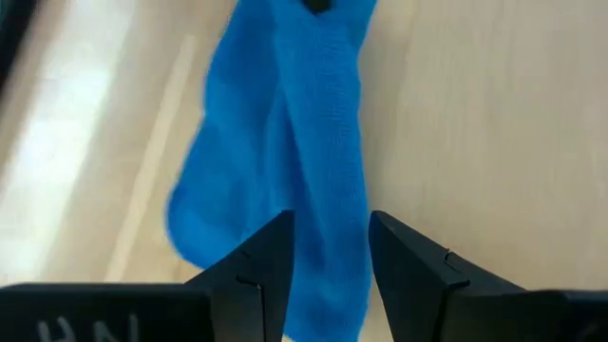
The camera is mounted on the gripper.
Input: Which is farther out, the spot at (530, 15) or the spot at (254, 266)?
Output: My answer is the spot at (530, 15).
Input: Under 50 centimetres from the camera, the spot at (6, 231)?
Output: yes
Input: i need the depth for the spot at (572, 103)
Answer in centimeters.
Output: 12.5 centimetres from the camera.
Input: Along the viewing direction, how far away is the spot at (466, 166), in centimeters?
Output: About 13.2 centimetres.
